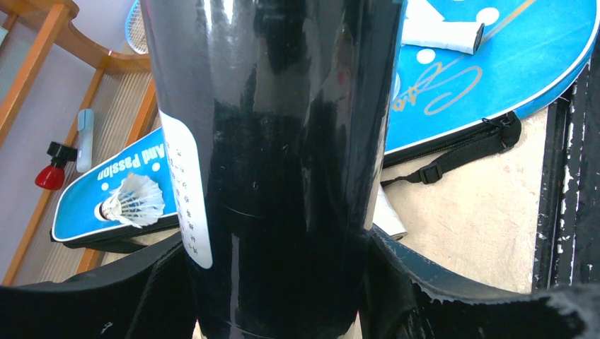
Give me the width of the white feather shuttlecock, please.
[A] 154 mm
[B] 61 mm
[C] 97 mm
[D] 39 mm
B
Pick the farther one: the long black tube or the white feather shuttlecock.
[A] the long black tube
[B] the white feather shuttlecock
B
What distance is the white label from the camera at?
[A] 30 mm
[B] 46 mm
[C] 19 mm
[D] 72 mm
D
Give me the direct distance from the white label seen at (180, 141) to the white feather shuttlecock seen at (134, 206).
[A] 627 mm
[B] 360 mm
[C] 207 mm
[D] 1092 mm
B
